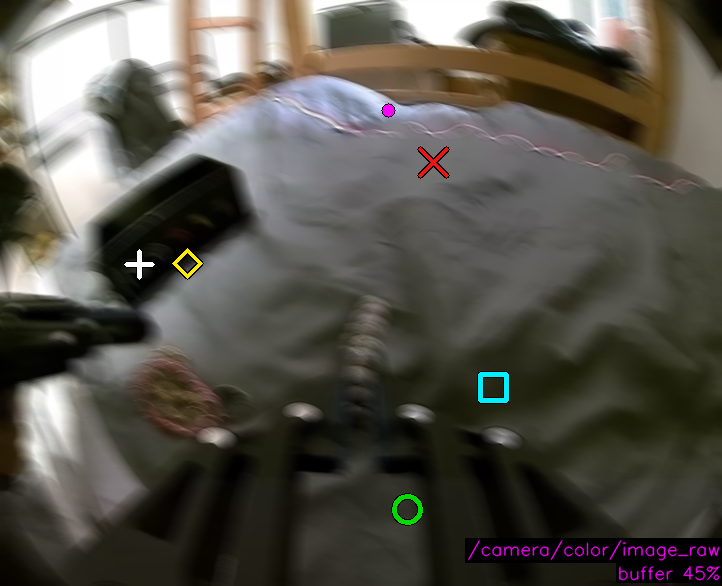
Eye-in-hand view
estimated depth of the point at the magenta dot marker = 461 mm
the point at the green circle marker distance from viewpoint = 93 mm
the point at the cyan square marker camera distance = 119 mm
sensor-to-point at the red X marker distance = 285 mm
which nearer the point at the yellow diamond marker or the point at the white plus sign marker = The point at the white plus sign marker
